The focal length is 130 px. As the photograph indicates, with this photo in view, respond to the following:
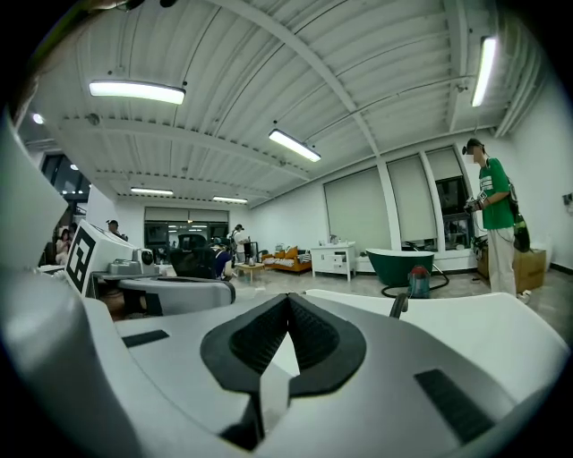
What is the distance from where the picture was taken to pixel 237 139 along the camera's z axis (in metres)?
2.23

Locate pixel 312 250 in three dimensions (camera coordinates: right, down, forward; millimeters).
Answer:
(636, 580, 3462)

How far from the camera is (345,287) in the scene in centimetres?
243.8

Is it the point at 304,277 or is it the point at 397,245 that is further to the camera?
the point at 304,277

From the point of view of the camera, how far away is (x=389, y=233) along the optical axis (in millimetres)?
2714

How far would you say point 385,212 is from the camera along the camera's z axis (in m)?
2.79

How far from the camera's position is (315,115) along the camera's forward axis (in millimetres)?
1828

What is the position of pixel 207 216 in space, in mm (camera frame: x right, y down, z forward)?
(-3319, -483, 5040)

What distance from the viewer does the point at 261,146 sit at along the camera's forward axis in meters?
2.52

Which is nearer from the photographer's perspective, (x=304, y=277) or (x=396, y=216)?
(x=396, y=216)

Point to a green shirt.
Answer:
(493, 211)

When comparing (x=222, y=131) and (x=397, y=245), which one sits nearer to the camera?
(x=222, y=131)

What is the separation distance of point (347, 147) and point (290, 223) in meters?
2.99

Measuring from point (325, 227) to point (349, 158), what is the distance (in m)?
1.97

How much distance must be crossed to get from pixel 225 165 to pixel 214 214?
2.82 meters

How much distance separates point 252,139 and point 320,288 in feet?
10.64

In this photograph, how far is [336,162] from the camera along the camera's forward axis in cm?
327.9

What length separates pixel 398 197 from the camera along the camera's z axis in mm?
2540
